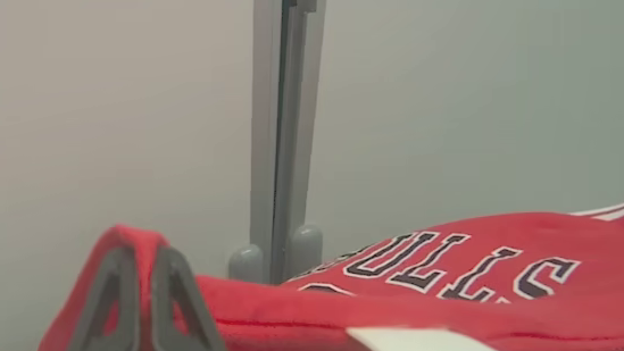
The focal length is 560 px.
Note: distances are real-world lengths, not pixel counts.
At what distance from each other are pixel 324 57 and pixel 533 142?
0.304m

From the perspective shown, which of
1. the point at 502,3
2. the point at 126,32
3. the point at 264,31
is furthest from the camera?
the point at 502,3

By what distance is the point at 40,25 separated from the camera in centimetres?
34.7

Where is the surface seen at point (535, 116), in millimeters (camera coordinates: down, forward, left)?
(-62, 680, -229)

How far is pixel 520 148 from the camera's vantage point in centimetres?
69.2

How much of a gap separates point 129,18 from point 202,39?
2.46 inches

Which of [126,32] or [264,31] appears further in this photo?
[264,31]

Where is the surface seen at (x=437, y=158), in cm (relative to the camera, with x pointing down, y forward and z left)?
(-1.7, 63.3, -12.2)

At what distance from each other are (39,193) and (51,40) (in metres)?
0.118

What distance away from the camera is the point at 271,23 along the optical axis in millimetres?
458

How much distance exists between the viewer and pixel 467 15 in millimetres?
566

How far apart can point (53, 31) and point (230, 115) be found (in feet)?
0.535

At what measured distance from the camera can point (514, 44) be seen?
2.013 feet

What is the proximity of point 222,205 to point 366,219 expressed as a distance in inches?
7.02

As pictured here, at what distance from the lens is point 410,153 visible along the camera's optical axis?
0.610 metres

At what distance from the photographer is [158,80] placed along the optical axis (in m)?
0.416

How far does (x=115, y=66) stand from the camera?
0.391 meters

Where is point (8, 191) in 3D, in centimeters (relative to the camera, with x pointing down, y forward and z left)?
(1.2, 37.9, 22.0)

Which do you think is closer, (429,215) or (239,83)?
(239,83)

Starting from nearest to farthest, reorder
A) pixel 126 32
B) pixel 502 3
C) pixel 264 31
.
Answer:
pixel 126 32, pixel 264 31, pixel 502 3

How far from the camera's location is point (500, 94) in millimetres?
636

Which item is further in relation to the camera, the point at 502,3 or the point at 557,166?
the point at 557,166

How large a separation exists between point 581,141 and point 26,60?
62.7 centimetres
